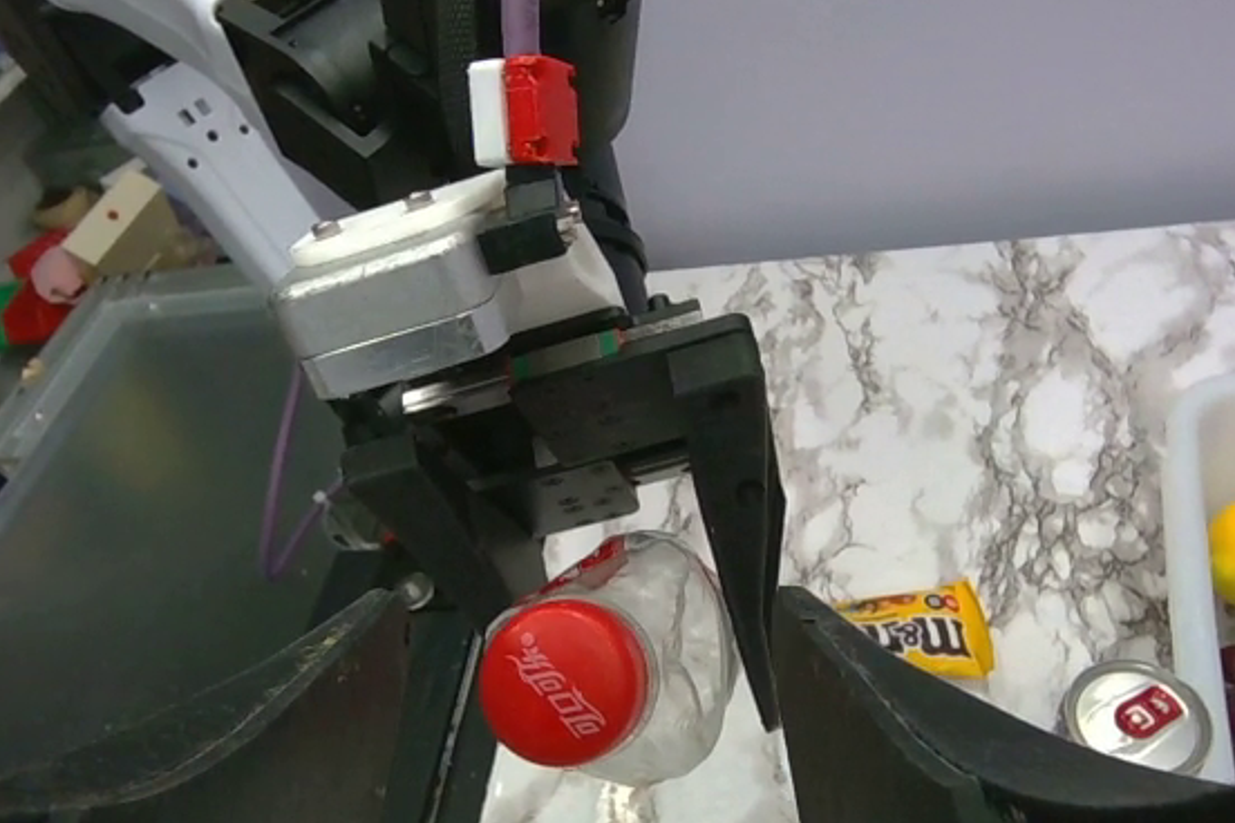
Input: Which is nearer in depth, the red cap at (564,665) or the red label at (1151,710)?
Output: The red cap
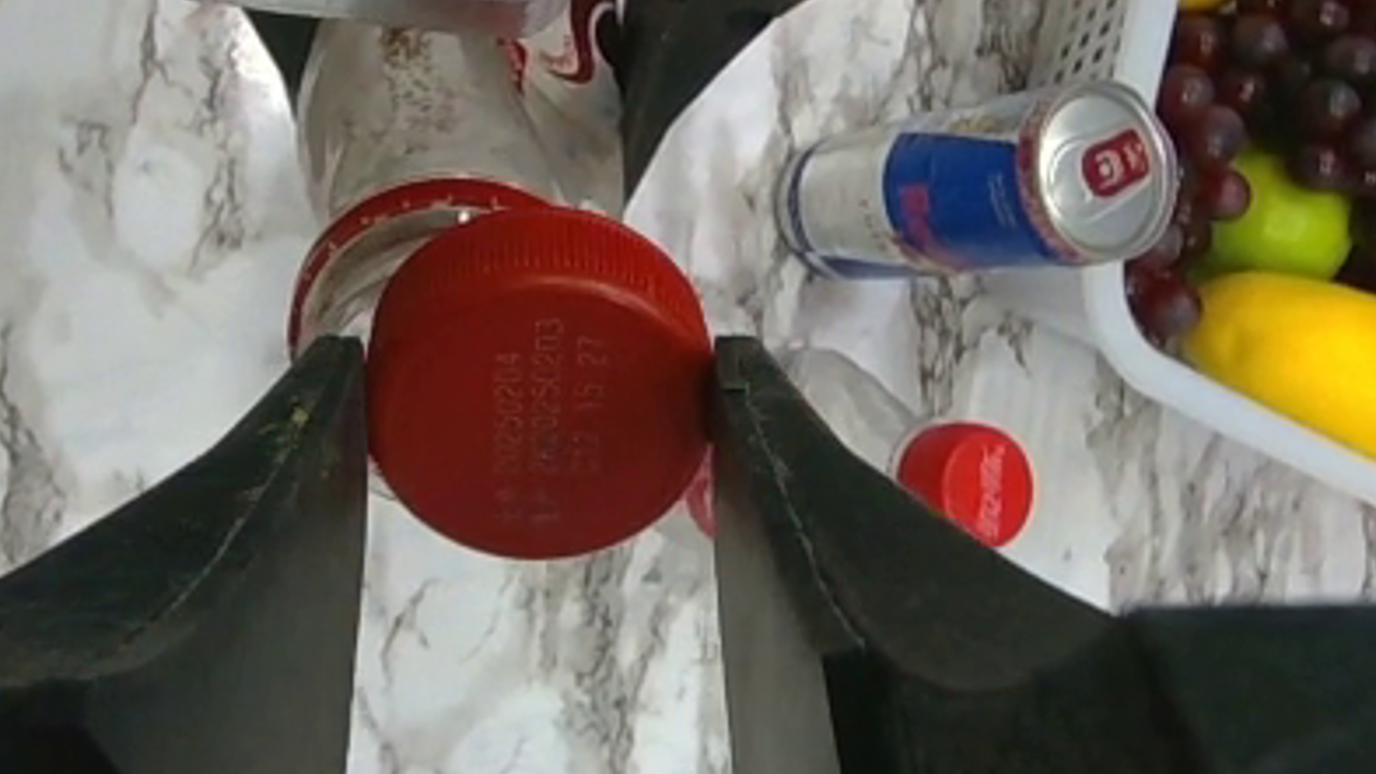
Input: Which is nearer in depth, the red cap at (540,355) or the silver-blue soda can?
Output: The red cap
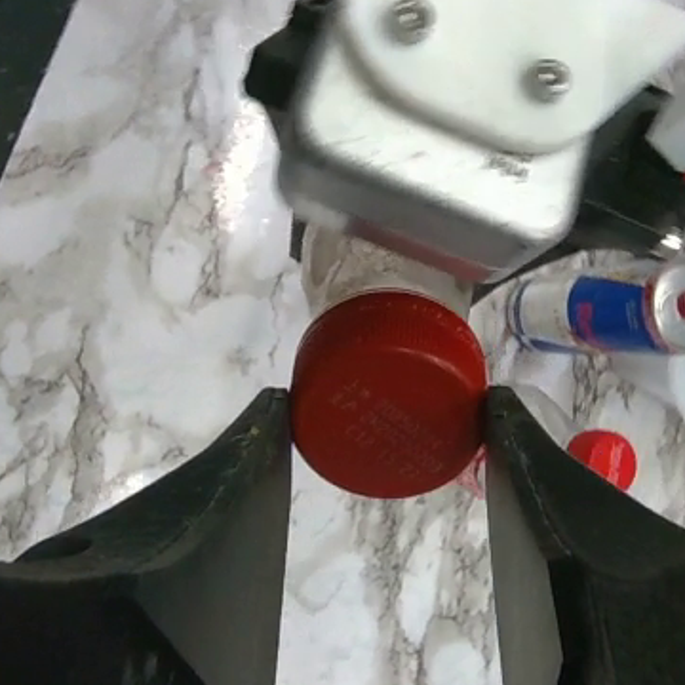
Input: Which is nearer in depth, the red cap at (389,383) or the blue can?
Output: The red cap
